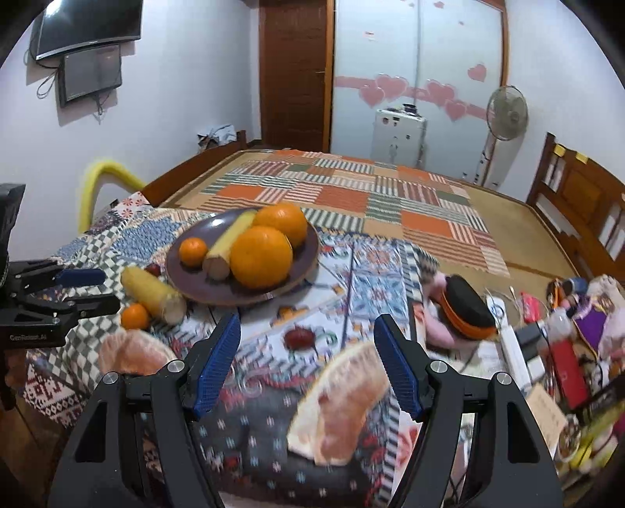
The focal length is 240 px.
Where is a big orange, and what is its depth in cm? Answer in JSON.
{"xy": [261, 254], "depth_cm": 22.0}
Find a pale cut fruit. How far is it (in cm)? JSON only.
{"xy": [328, 420], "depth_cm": 14.3}
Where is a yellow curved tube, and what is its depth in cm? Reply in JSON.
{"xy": [107, 166], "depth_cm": 93.3}
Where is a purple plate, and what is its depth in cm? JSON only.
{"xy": [194, 284], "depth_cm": 24.8}
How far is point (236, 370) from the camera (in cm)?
18.7
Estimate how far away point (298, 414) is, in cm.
14.3
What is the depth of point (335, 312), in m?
0.242
